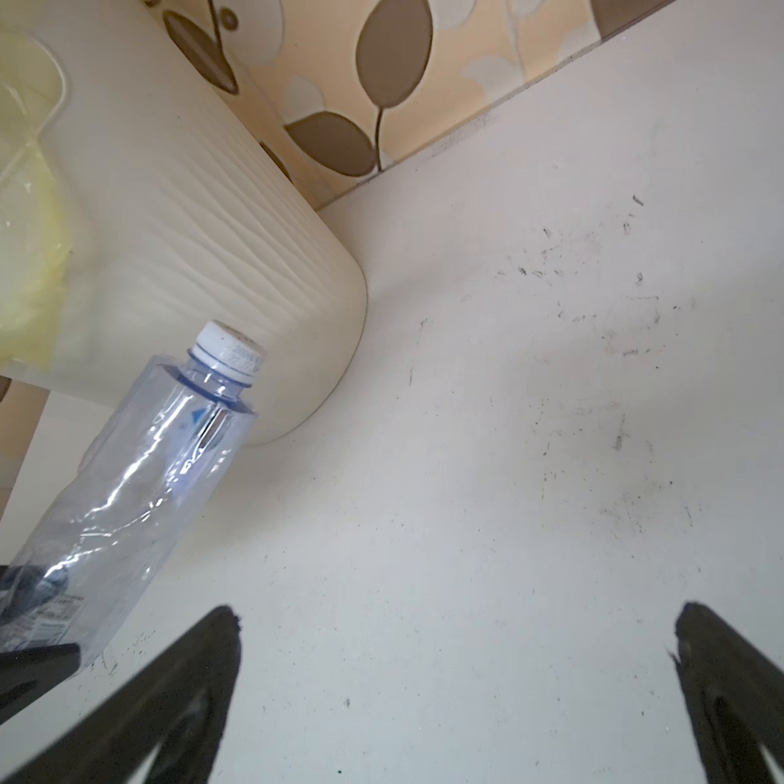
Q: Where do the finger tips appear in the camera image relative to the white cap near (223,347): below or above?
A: Below.
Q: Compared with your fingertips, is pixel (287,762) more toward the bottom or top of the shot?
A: Bottom.
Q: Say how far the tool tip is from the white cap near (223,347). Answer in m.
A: 0.178 meters.
